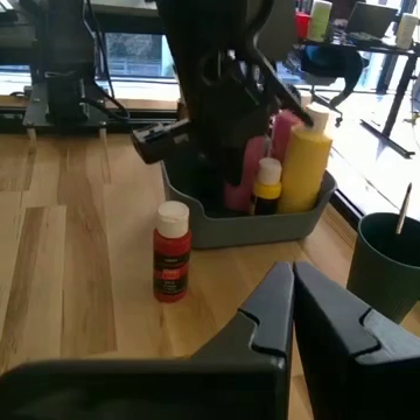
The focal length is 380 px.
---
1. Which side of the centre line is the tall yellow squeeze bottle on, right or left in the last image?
right
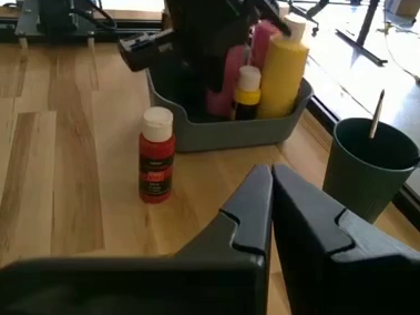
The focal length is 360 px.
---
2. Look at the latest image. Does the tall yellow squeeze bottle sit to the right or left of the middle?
right
